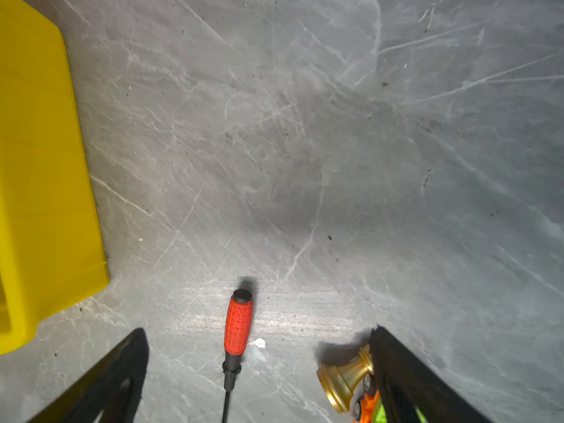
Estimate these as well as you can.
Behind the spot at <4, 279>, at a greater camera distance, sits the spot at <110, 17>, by 6.6 cm.
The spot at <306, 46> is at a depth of 17.8 cm.
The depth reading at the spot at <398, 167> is 17.7 cm.
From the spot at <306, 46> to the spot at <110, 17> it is 17.1 cm.
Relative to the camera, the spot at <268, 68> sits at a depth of 18.1 cm.
